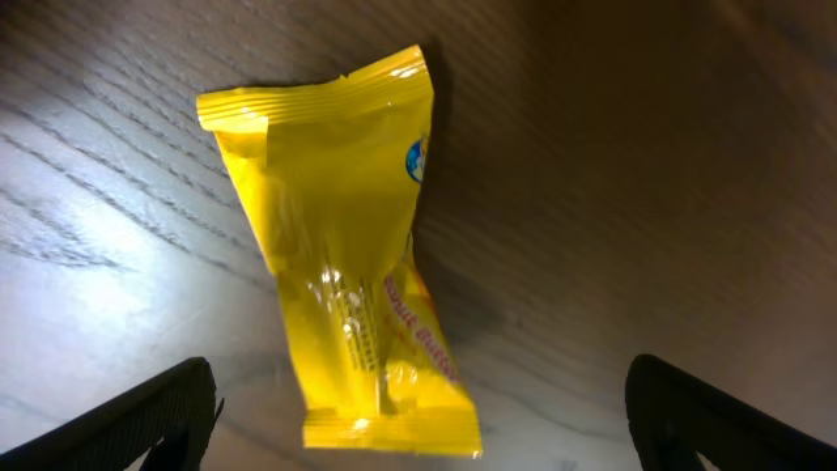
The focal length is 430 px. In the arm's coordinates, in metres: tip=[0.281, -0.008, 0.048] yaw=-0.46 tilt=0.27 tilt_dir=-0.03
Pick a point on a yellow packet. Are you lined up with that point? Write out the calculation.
Yellow packet: pixel (323, 143)
Where the gripper would land: (389, 324)
Gap right in the image ≈ -0.015 m
Gap up in the image ≈ 0.050 m
Image right, in the arm's axes = (cos(yaw), sin(yaw)) = (cos(-0.46), sin(-0.46)) = (0.896, -0.444)
Image up, in the arm's axes = (-sin(yaw), cos(yaw)) = (0.444, 0.896)
Move = gap right × image right + gap up × image up = -0.015 × (0.896, -0.444) + 0.050 × (0.444, 0.896) = (0.009, 0.051) m
New position = tip + move = (0.281, -0.008) + (0.009, 0.051) = (0.290, 0.043) m
Distance to move = √(0.009² + 0.051²) = 0.052 m
Lined up (within 0.02 m)? 0.052 ≥ 0.02, so no
